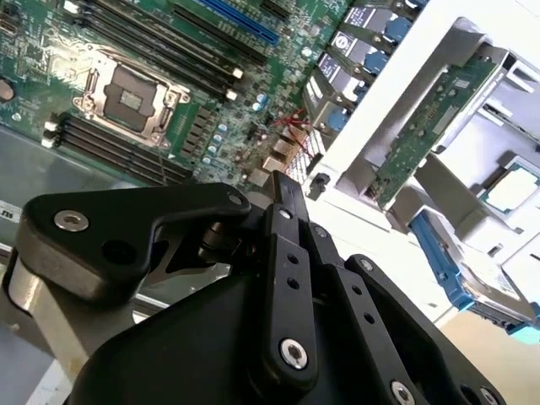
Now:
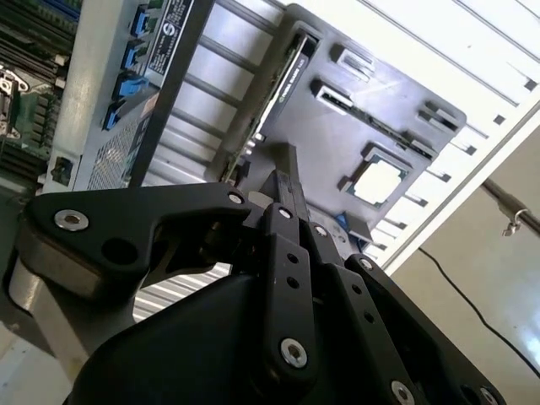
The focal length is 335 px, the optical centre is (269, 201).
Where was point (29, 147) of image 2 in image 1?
[176, 157]
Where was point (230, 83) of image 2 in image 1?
hidden
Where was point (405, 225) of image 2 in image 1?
[523, 230]
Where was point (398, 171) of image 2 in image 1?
[535, 178]
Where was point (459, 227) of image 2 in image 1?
hidden
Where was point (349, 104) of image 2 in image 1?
[507, 114]
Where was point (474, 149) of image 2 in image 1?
out of view
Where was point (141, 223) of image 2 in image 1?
on the gripper
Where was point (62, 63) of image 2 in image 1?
[240, 76]
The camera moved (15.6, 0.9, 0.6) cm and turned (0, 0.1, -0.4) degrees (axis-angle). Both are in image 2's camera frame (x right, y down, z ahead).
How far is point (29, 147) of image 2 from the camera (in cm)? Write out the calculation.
Same point in image 1: (176, 157)
Lens distortion: small
Corrected for the turn = (176, 157) rotated by (0, -0.1, 0.4) degrees = (176, 156)
Parallax in x = 176 - 29 = 147 px
Pixels from centre = 176 - 269 = -93 px
Depth = (focal length * move right - pixels from centre * move ahead) / parallax = (335 * 15.6 - (-93) * 0.6) / 147 = (5226 - (-55.8)) / 147 = 5281.8 / 147 = 35.9 cm
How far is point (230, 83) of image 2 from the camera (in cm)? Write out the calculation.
Same point in image 1: hidden, so can't triangulate
Estimated depth ≈ 33.8 cm
